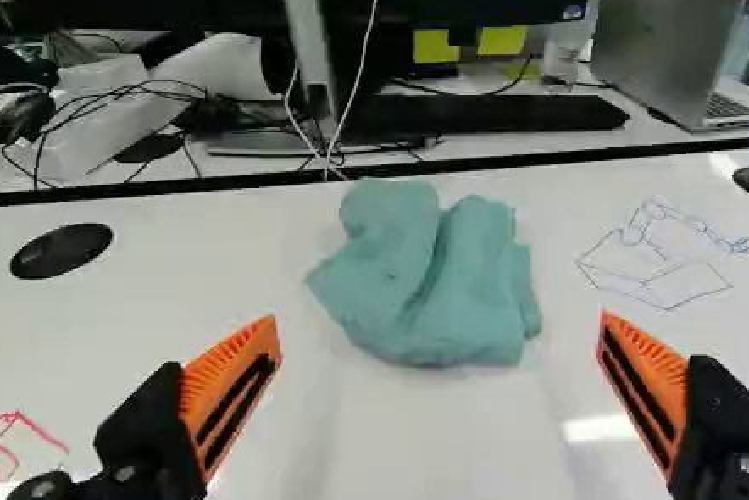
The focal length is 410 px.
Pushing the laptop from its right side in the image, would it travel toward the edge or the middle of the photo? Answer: the middle
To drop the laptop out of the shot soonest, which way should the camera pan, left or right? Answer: left
